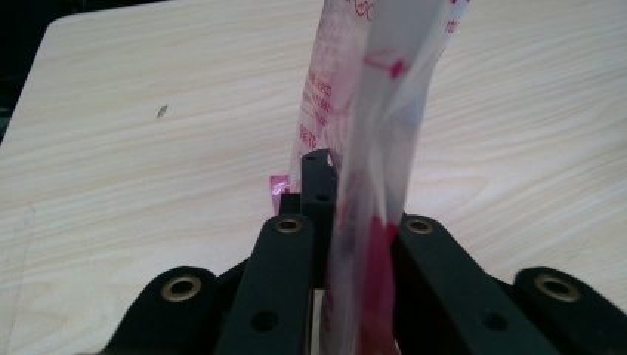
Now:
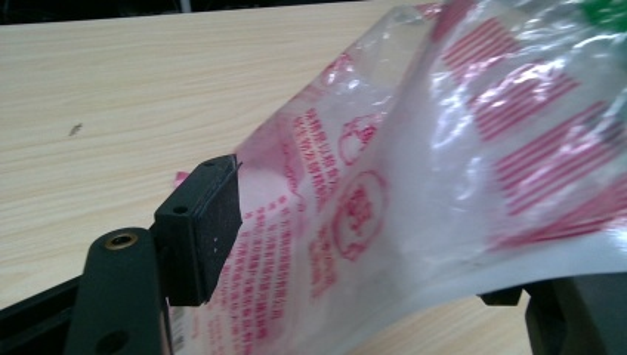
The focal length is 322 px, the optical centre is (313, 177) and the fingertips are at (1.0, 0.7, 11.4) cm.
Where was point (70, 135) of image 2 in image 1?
[157, 117]
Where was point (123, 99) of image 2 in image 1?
[204, 80]
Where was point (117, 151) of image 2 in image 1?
[203, 133]
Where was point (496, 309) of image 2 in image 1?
out of view
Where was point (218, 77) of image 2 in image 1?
[295, 53]
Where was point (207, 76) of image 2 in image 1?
[285, 52]
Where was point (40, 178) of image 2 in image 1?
[134, 161]
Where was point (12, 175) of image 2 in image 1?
[110, 158]
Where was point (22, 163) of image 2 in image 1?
[118, 146]
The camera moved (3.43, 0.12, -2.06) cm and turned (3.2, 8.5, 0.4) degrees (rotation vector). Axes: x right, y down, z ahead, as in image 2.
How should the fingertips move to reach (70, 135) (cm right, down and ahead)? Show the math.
In image 1: (157, 117)
Lens distortion: small, but the point shifts too little to triangulate reliably
Depth by eye ≈ 24.6 cm
Right of the camera ≈ -18.8 cm
Down from the camera ≈ -3.3 cm
Offset = (right, down, depth) − fingertips = (-18.8, -3.3, 24.6) − (1.0, 0.7, 11.4) = (-19.8, -4.0, 13.2) cm
Would closing now pinch that exact spot? no
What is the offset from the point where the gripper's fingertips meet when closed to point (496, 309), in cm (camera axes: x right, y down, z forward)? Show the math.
In image 1: out of view, so can't triangulate
Depth by eye ≈ 18.4 cm
Right of the camera = (x − centre x) × depth / focal length = (496 − 313) × 18.4 / 322 = 10.5 cm
Down from the camera = (y − centre y) × depth / focal length = (309 − 177) × 18.4 / 322 = 7.5 cm
Offset = (right, down, depth) − fingertips = (10.5, 7.5, 18.4) − (1.0, 0.7, 11.4) = (9.5, 6.8, 7.0) cm
Would closing now pinch that exact spot? no
